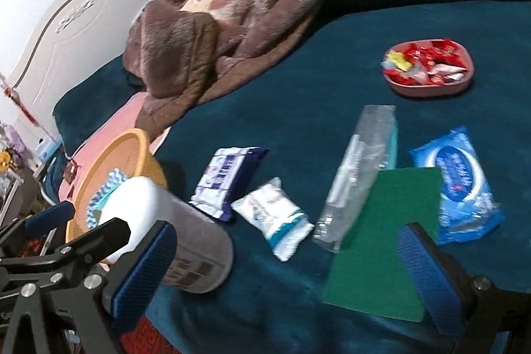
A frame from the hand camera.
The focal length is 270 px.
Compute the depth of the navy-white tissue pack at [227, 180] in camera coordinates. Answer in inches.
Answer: 14.5 in
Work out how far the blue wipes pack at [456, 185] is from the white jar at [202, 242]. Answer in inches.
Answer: 10.4 in
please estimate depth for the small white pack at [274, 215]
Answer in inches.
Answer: 11.4 in
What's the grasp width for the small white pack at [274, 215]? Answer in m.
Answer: 0.049 m
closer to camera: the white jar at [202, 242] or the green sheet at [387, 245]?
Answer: The green sheet
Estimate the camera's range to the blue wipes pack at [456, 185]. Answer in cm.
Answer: 21.4 cm
